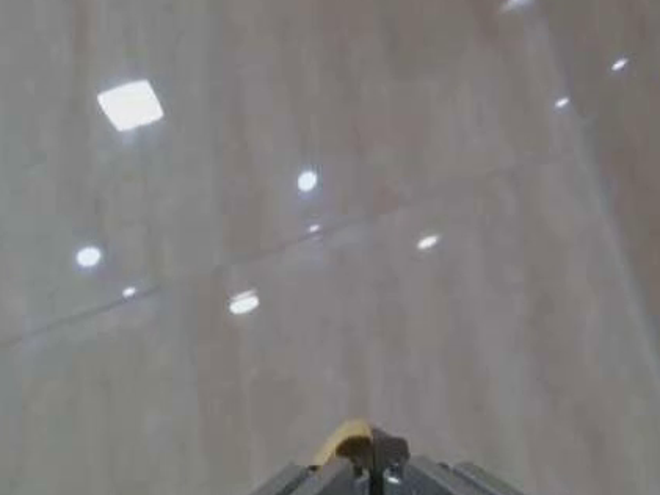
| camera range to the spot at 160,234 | 56 cm |
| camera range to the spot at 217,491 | 49 cm |
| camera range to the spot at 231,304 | 53 cm |
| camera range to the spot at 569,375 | 50 cm |
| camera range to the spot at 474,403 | 50 cm |
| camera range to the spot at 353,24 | 62 cm |
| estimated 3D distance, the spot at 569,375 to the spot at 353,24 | 39 cm |
